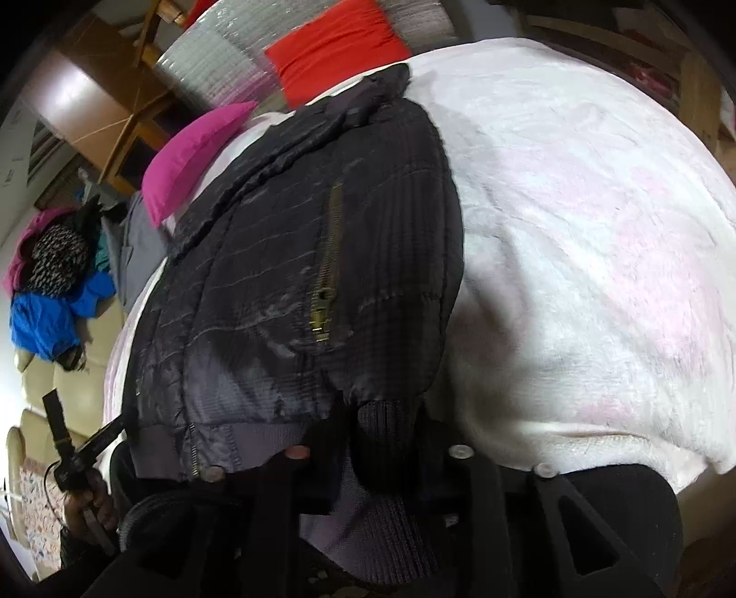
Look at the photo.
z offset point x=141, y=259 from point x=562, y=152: 505 millimeters
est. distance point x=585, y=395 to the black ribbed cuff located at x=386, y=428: 76 millimeters
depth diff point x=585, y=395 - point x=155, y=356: -178 millimeters
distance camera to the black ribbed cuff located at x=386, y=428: 94 millimeters
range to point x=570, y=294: 100 millimeters
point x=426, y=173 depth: 152 millimeters
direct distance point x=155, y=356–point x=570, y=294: 378 millimeters
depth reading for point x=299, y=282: 174 millimeters
